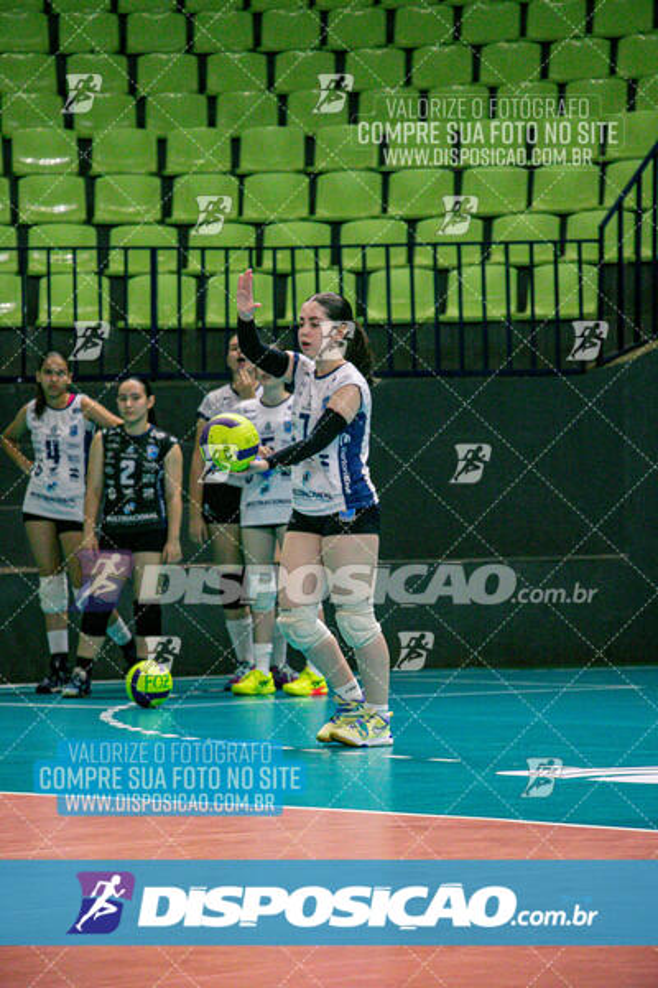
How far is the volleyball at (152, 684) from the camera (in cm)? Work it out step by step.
Edge pixels: (149, 660), (149, 708)
Physical span: about 28.7 cm
Span in pixels = 708 - 660 = 48 px
Focal length: about 1810 px
Distance = focal length * physical span / span in pixels = 1810 * 28.7 / 48 = 1082.2 cm
